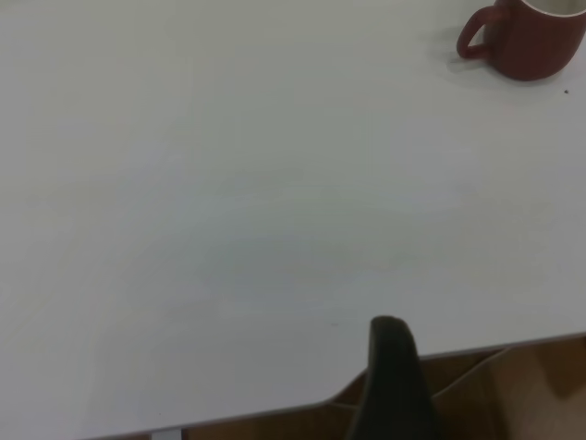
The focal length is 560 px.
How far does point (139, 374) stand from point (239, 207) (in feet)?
0.555

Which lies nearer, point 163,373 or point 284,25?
point 163,373

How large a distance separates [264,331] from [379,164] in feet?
0.644

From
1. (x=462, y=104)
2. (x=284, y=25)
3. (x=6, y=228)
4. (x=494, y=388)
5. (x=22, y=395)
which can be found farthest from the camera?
(x=494, y=388)

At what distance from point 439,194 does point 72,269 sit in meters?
0.337

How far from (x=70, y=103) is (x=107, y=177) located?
0.101m

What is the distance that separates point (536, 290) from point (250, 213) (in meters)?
0.259

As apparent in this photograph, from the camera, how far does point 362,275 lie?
1.618 ft

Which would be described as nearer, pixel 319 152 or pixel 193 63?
pixel 319 152

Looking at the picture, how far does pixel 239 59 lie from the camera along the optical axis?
23.92 inches

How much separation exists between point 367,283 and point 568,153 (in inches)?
9.49

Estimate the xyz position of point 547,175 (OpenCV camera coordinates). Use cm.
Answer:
(24.1, -4.2, 53.8)

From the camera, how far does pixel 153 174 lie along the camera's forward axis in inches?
21.40

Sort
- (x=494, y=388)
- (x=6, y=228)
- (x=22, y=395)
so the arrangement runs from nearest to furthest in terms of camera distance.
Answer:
(x=22, y=395), (x=6, y=228), (x=494, y=388)

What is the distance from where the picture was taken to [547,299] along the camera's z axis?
0.482 m

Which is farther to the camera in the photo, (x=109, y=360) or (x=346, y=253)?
(x=346, y=253)

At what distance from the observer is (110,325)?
47.7cm

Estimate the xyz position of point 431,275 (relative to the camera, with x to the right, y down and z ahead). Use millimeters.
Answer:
(120, 49, 492)

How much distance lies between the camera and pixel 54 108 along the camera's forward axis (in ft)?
1.902

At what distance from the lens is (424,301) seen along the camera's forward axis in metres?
0.481

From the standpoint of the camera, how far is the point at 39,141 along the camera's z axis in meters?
0.561

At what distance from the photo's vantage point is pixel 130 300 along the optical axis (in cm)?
48.6

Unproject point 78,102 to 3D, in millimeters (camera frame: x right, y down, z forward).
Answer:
(-218, -120, 584)
